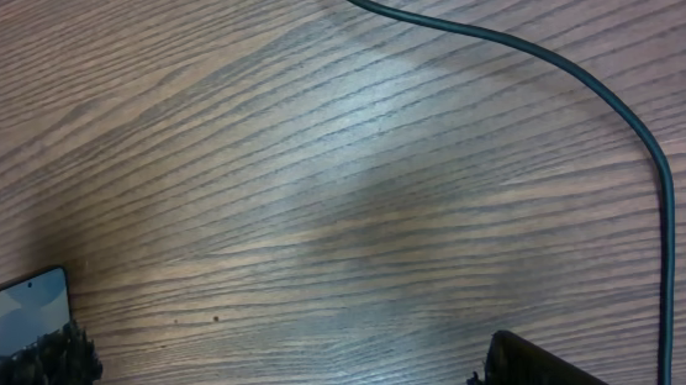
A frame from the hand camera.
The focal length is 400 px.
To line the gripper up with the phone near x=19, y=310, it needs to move 159mm left.
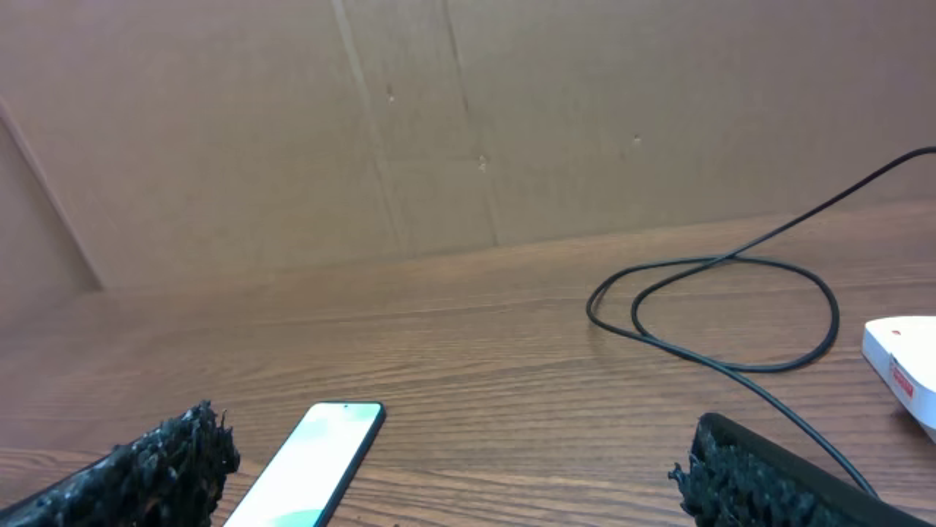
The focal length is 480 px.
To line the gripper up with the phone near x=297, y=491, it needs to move 120mm left.
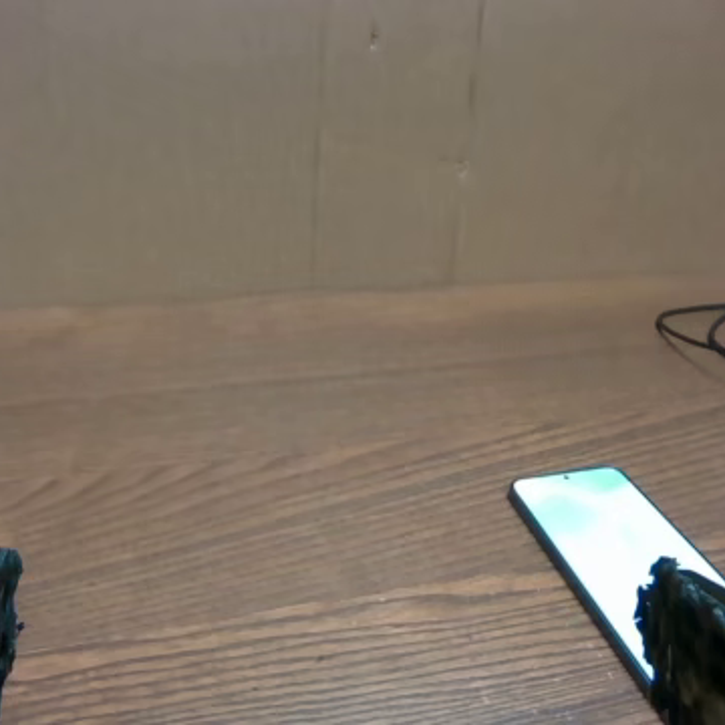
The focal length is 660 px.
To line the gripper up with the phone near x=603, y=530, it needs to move 141mm right.
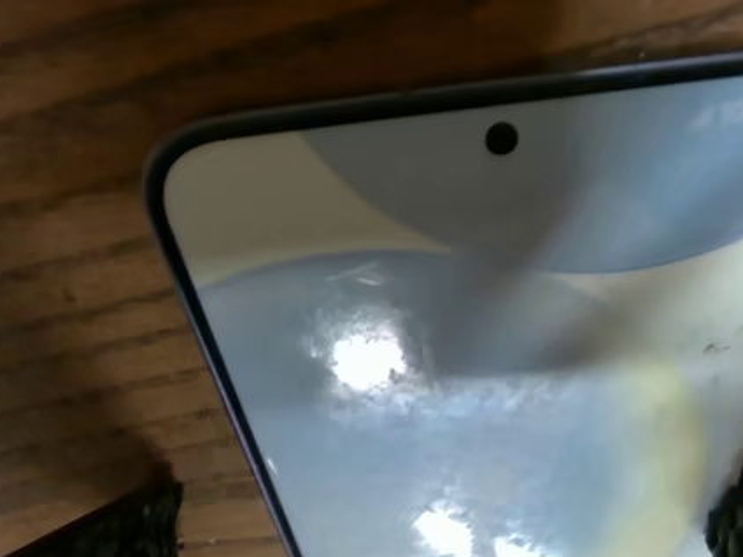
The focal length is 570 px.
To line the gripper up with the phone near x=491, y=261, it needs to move 6mm right.
